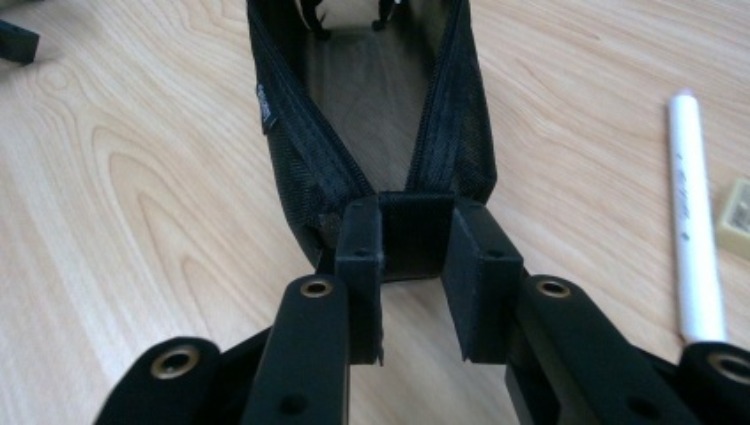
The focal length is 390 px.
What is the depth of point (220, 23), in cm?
28.5
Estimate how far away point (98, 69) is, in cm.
25.9
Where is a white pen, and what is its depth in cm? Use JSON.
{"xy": [701, 309], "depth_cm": 14.2}
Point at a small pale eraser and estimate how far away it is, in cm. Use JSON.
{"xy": [733, 224], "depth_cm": 16.0}
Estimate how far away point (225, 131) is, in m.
0.220
